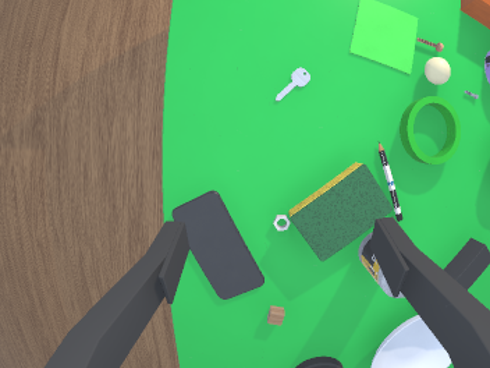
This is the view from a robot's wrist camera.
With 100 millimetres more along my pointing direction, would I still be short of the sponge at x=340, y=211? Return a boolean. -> True
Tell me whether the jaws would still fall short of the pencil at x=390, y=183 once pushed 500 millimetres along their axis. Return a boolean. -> False
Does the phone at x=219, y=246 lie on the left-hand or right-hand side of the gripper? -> Left.
